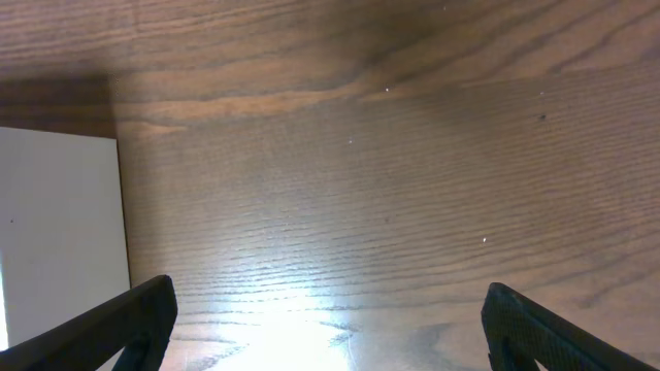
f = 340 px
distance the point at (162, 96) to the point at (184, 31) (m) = 0.055
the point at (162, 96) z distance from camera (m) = 0.271
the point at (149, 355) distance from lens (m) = 0.083
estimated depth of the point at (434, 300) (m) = 0.263
